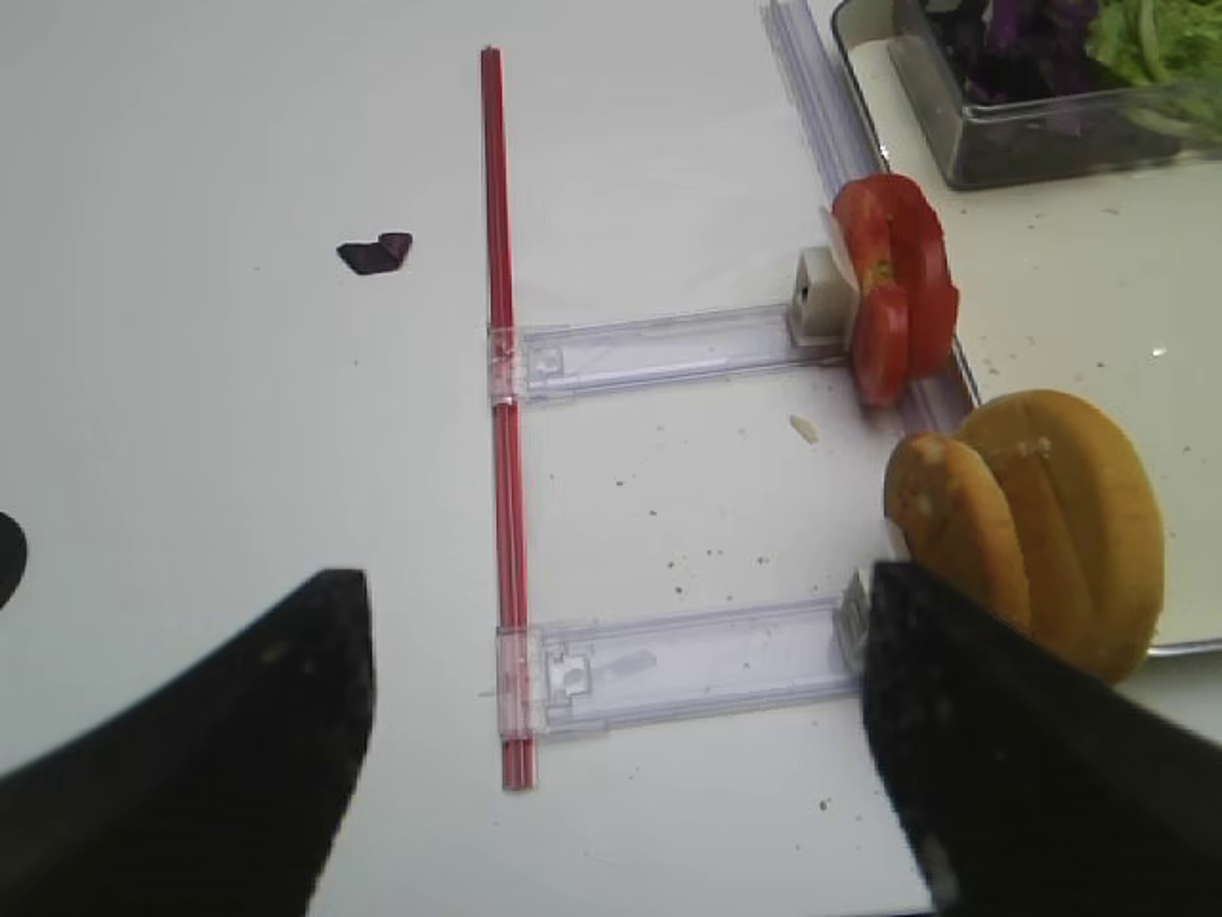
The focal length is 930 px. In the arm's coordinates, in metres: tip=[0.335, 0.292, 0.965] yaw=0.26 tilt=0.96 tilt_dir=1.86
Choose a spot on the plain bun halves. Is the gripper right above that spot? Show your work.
Plain bun halves: pixel (1032, 526)
Spot straight below the gripper: (638, 870)
Error right in the image: about 0.117 m
Error up in the image: about 0.079 m
Image right, in the arm's axes = (cos(yaw), sin(yaw)) = (cos(0.26), sin(0.26)) = (0.966, 0.257)
Image up, in the arm's axes = (-sin(yaw), cos(yaw)) = (-0.257, 0.966)
Move = error right * image right + error up * image up = 0.117 * (0.966, 0.257) + 0.079 * (-0.257, 0.966) = (0.093, 0.106) m
Target = tip + move = (0.335, 0.292) + (0.093, 0.106) = (0.428, 0.398) m
Distance to move = sqrt(0.093^2 + 0.106^2) = 0.141 m
Lined up (within 0.02 m)? 0.141 >= 0.02, so no
